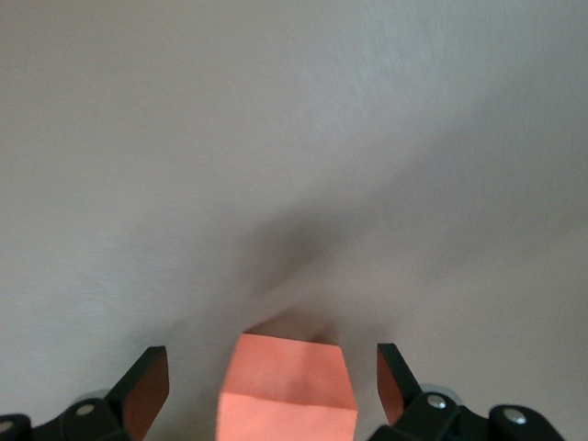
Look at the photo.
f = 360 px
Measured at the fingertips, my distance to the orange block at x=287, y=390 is 0.9 in.
